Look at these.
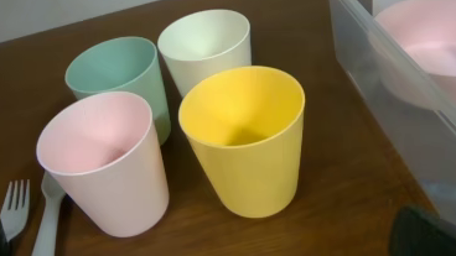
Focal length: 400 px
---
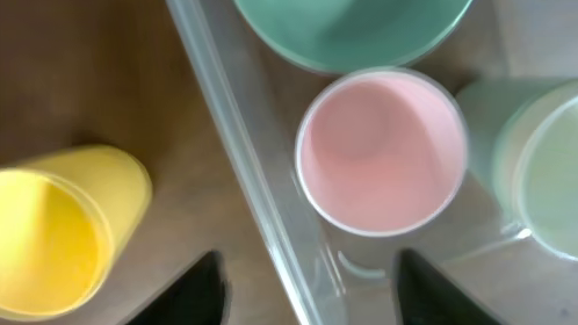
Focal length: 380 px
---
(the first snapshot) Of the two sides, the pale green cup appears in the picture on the left.
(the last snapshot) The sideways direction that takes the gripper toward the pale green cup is right.
